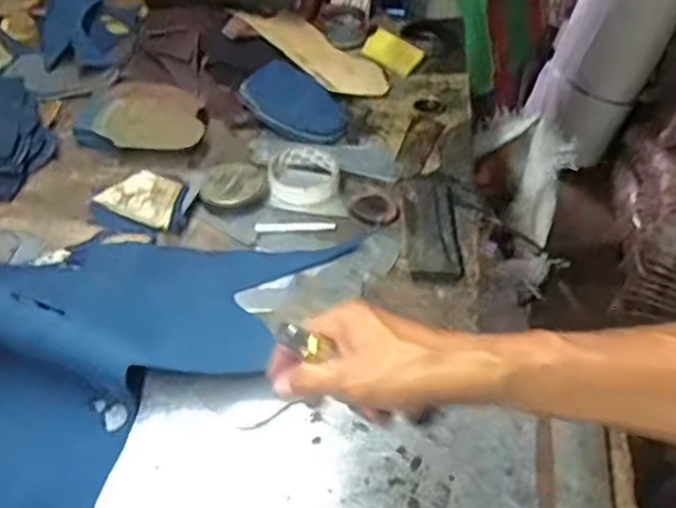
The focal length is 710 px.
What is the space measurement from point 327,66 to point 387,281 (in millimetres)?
417

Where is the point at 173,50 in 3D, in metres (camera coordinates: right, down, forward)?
(-0.235, -0.289, 1.007)

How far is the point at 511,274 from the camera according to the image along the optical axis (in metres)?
1.046

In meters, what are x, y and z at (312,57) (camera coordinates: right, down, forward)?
(-0.037, -0.284, 1.022)

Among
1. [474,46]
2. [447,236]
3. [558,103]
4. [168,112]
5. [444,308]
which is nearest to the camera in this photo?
[444,308]

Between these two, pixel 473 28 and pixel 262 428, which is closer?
pixel 262 428

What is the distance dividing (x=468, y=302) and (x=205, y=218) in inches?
12.29

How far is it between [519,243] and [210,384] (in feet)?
2.084

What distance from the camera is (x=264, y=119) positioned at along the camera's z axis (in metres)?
0.952

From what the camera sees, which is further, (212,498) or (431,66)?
(431,66)

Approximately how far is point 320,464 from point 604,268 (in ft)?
5.242

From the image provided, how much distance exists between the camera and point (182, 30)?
102.8 centimetres

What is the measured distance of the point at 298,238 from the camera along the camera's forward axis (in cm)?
78.4

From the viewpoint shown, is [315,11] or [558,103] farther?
[558,103]

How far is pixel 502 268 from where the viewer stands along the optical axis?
1049 mm

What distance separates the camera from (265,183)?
82.2 cm

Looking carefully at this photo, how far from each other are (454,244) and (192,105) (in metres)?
0.422

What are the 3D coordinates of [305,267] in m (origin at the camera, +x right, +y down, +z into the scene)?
(-0.034, 0.015, 0.755)

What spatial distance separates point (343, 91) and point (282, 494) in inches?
24.59

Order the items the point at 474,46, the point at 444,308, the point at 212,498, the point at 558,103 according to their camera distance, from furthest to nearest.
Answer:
the point at 558,103, the point at 474,46, the point at 444,308, the point at 212,498

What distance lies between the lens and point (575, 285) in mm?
1953

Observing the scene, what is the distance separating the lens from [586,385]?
0.410 m

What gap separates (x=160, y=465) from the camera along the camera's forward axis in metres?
0.575
